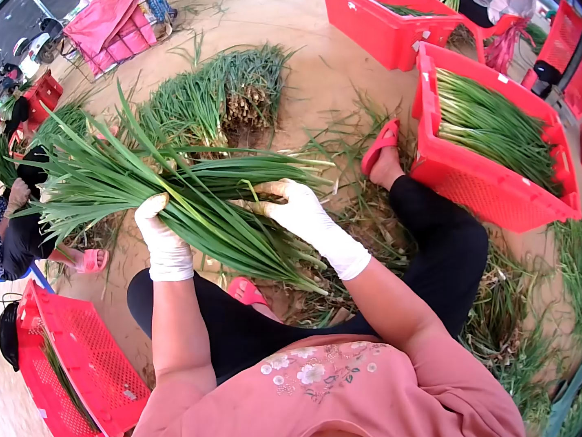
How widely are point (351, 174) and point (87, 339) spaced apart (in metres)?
1.044

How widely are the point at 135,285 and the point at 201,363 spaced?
0.614ft

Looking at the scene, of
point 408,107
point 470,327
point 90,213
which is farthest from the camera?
point 408,107

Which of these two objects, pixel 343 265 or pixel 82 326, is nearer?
pixel 343 265

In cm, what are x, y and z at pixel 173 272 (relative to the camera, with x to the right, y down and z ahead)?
(-16.1, 7.5, 31.4)

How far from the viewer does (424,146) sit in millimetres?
500

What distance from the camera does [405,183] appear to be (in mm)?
655

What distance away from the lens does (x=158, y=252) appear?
1.013 feet

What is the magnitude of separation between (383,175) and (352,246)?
454 millimetres

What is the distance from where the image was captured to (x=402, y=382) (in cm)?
18.3

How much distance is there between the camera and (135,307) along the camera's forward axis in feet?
1.178

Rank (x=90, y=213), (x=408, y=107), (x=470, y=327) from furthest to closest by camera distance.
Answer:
(x=408, y=107) → (x=470, y=327) → (x=90, y=213)

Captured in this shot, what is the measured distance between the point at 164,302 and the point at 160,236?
0.313 ft

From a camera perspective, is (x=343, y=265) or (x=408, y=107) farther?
(x=408, y=107)

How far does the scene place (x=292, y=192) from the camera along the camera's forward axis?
364mm

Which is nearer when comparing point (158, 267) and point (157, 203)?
point (157, 203)

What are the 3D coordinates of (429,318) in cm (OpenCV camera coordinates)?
(19.2, 13.3, 28.3)

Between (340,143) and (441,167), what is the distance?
0.367 meters

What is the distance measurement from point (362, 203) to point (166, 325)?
621mm

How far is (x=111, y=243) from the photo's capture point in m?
0.810

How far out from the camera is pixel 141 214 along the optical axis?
0.284 metres

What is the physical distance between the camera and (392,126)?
0.727m

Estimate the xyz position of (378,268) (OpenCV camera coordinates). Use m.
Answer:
(0.123, 0.069, 0.332)
